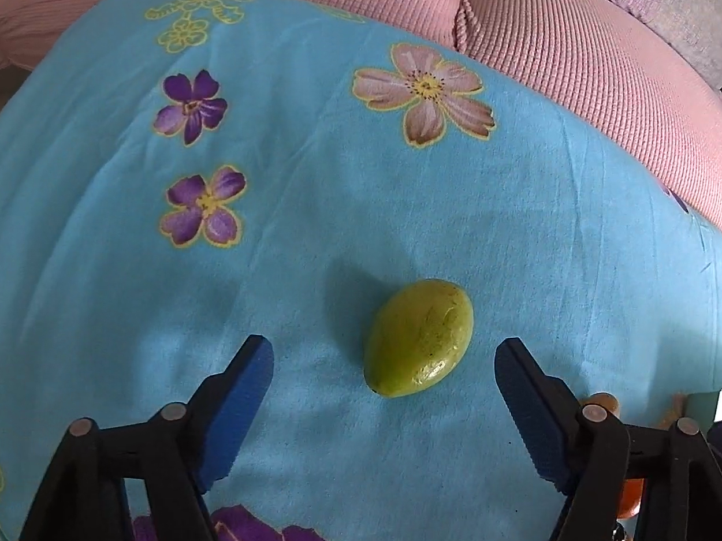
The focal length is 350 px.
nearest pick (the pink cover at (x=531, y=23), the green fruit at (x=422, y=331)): The green fruit.
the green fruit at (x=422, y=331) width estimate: 3.8cm.
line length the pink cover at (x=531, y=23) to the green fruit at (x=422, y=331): 34.5cm.
